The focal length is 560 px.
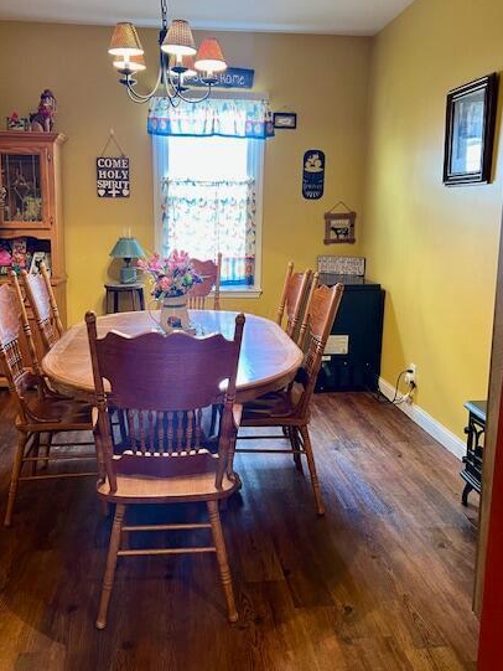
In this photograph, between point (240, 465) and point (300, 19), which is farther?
point (300, 19)

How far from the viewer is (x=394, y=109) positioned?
3.95 m

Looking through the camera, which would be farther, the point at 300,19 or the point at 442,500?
the point at 300,19

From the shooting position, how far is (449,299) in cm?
325

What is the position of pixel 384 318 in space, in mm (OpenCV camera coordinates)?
(995, -132, 4208)

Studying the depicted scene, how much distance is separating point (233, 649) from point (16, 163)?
11.4ft

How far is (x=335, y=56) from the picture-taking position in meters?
4.34

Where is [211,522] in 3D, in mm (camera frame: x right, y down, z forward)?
(-138, 634, 1920)

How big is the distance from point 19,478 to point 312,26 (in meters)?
3.67

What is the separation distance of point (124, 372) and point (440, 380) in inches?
91.1

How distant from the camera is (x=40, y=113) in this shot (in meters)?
3.96

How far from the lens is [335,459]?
3.11 m

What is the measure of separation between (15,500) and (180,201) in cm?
264

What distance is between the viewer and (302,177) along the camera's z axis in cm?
451

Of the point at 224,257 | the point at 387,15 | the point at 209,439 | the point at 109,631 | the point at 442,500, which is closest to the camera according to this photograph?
the point at 109,631

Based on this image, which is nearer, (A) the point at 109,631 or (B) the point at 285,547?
(A) the point at 109,631

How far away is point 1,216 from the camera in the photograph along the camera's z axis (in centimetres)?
394

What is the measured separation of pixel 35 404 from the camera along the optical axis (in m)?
2.57

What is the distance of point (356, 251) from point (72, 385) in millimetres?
3198

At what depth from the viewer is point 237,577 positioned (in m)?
2.11

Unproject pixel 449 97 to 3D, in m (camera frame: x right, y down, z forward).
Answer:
(1.12, -1.35, 3.15)

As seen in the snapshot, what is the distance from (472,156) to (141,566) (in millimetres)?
2535

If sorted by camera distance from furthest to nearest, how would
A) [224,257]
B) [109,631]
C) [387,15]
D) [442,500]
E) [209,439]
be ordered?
[224,257] > [387,15] > [442,500] > [209,439] > [109,631]
